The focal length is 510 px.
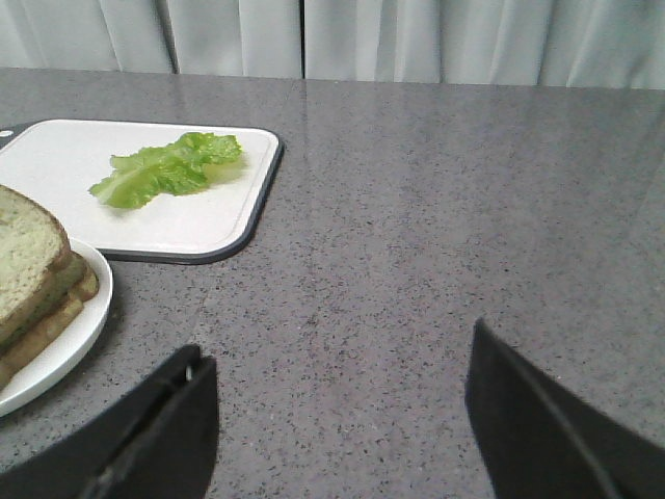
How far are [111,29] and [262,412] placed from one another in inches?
25.99

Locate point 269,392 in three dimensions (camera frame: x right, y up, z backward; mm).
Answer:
(-38, -99, -328)

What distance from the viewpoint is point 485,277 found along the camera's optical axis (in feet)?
1.365

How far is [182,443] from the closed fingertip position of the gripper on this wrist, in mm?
38

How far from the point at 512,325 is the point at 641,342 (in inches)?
3.42

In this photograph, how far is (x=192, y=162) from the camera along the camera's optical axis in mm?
502

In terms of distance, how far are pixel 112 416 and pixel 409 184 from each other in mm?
471

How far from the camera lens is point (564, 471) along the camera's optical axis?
7.2cm

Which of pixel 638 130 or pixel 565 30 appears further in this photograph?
pixel 565 30

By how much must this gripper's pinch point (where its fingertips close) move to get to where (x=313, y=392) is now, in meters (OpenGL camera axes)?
(-0.013, -0.067, -0.212)

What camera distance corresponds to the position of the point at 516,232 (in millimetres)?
465

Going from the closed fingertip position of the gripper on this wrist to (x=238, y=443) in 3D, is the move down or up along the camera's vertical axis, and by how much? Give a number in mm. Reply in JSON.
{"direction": "down", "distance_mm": 88}

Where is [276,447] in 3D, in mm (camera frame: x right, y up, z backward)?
(-30, -122, -299)

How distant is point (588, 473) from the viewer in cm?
6.5

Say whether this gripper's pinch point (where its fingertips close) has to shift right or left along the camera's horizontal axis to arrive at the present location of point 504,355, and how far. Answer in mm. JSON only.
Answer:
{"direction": "right", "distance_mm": 31}

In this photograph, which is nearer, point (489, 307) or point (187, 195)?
point (489, 307)

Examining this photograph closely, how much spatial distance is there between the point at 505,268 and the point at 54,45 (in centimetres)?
73.3

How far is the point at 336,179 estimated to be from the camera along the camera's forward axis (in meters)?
0.541

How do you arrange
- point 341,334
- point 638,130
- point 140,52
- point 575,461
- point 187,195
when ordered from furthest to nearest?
point 140,52
point 638,130
point 187,195
point 341,334
point 575,461

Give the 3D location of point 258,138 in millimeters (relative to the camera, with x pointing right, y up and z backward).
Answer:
(-83, 116, -600)

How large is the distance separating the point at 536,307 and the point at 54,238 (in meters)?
0.349

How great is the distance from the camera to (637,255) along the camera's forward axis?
17.29 inches

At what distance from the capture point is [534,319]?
379 mm

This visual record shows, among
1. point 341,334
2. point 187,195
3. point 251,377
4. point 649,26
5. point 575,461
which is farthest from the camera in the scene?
point 649,26

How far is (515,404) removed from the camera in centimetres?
8.9

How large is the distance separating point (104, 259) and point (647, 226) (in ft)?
1.551

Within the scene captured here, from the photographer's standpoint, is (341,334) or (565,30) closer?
(341,334)
